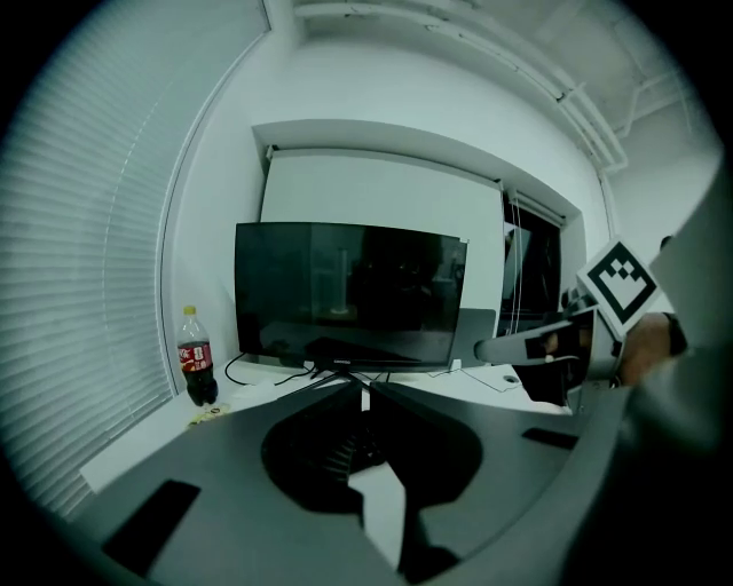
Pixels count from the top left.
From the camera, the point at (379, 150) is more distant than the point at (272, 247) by 33.5cm.
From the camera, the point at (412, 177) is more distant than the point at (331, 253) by 34.0cm.
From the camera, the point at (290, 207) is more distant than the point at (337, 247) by 31.3cm.
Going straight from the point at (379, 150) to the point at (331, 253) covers 73.6cm.
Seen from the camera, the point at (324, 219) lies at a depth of 73.3cm.
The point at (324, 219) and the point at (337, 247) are 41.6cm apart.
